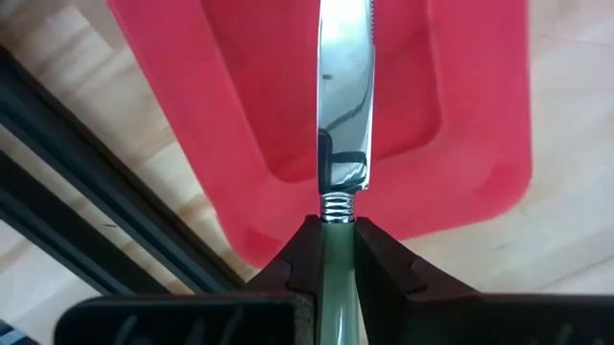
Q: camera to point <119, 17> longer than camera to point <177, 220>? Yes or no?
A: no
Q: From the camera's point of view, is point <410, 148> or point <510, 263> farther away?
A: point <510, 263>
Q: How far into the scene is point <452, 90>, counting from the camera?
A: 16.8cm
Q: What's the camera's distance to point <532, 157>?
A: 18.9cm
